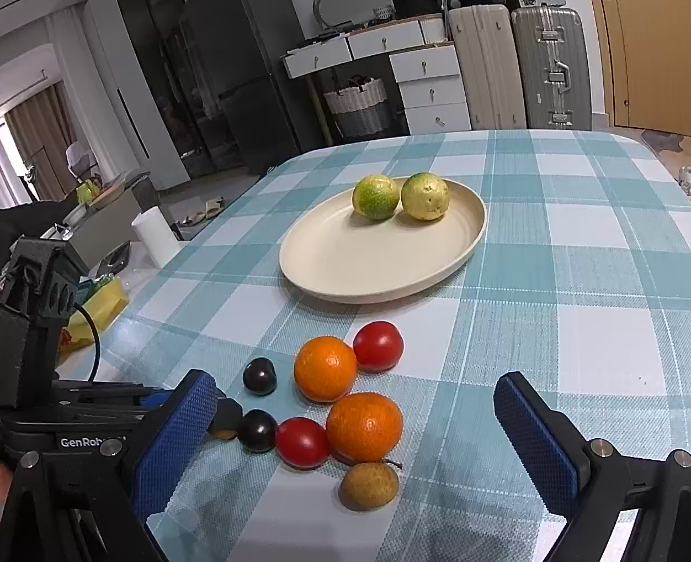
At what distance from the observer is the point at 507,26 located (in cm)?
108.4

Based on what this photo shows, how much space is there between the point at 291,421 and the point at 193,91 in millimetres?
2730

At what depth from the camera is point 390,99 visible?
1756 mm

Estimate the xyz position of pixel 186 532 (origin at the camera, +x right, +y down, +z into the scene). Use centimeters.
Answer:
(-10.2, 15.8, 15.2)

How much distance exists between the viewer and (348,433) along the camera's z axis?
0.503 ft

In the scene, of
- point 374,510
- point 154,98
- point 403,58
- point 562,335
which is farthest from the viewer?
point 154,98

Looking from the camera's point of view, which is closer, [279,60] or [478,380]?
[478,380]

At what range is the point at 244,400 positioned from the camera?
0.229m

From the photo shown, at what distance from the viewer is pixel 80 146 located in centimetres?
283.1

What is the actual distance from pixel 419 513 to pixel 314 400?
0.101 m

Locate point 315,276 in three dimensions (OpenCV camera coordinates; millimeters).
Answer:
(-28, -5, 314)

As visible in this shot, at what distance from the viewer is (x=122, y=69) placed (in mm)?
2116

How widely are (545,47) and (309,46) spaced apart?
1212 millimetres

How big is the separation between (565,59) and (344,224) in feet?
4.959

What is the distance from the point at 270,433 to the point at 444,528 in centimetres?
11.2

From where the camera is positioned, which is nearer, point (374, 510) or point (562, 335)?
point (374, 510)

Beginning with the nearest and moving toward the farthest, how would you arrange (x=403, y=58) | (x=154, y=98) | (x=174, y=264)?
(x=174, y=264)
(x=403, y=58)
(x=154, y=98)

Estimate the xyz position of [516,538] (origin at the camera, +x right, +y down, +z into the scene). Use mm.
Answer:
(79, 121, 110)

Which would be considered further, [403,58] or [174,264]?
[403,58]

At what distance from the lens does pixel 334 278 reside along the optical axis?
0.304 meters

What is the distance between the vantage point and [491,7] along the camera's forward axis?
1.054m

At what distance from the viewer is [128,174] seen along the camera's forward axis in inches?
59.50

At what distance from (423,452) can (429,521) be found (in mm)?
41
